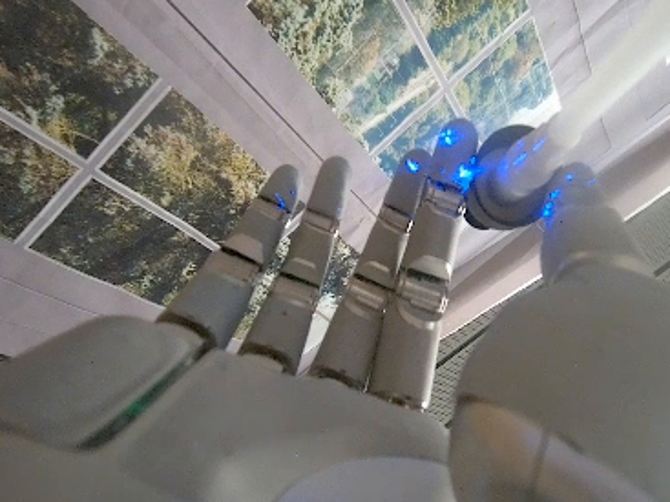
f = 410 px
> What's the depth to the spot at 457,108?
48.1 centimetres
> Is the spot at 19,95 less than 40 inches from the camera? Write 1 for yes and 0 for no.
1
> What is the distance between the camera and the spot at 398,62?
43.7 centimetres
